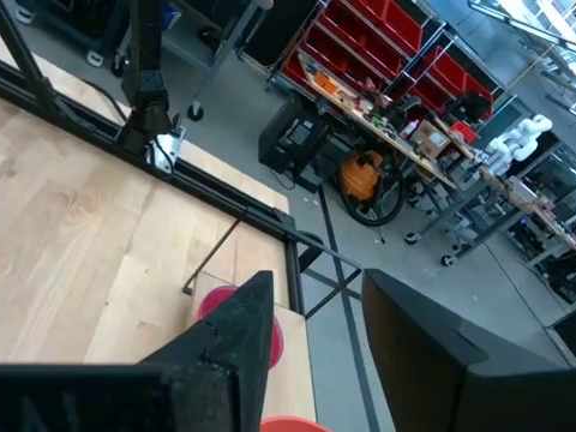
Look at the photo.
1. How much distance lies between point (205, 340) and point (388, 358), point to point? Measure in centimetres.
about 4 cm
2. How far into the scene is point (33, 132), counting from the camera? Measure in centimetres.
about 60 cm
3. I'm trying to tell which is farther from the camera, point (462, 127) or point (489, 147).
point (462, 127)
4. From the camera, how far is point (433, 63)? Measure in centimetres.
about 446 cm
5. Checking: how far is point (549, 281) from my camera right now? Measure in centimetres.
about 558 cm
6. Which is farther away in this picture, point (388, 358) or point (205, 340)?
point (388, 358)
